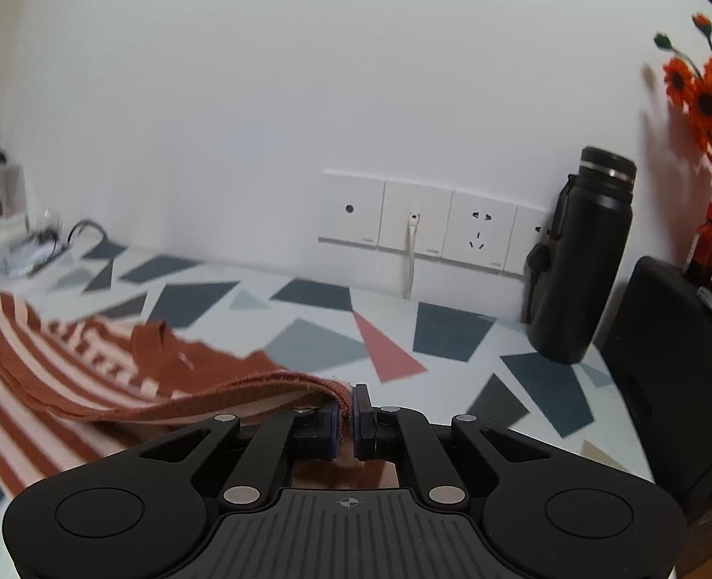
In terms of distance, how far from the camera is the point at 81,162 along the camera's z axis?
54.9 cm

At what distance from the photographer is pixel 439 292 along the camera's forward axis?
0.473 m

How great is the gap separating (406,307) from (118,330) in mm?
359

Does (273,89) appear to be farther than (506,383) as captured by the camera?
Yes

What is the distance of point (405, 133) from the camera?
41.0 centimetres

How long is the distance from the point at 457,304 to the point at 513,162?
20.9 centimetres

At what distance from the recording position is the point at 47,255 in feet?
1.754

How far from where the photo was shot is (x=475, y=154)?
39.7cm

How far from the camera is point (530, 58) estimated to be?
1.036 feet

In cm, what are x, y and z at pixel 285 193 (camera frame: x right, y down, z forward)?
(-10.1, -13.8, 47.9)

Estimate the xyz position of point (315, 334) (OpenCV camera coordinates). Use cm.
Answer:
(-4.4, 4.9, 37.7)

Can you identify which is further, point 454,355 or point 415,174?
point 415,174

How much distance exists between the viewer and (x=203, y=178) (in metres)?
0.502

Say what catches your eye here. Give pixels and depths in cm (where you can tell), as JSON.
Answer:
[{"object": "dark box", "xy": [664, 358]}, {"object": "patterned tabletop", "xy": [314, 339], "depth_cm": 36.9}]

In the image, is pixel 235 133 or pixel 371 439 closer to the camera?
pixel 371 439

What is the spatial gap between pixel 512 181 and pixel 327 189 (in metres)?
0.246

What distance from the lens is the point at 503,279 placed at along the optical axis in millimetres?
444

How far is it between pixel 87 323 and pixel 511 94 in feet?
1.916
